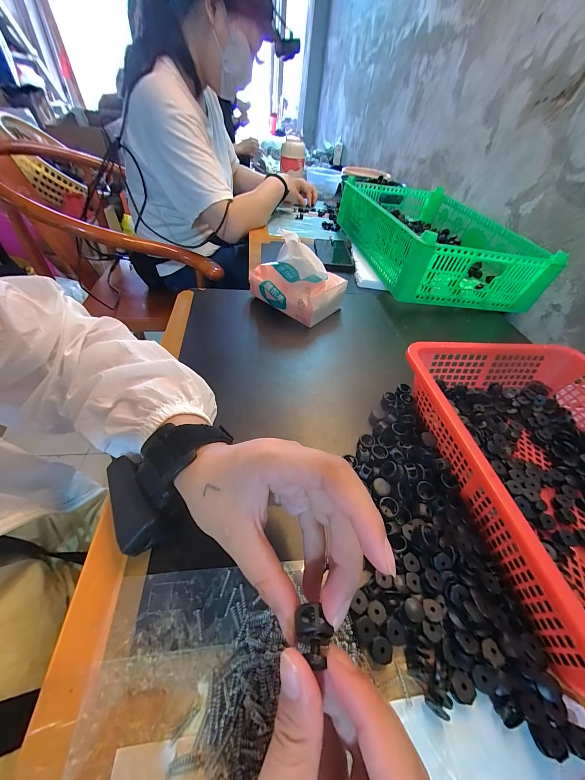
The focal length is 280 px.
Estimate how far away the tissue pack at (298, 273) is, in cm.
44.7
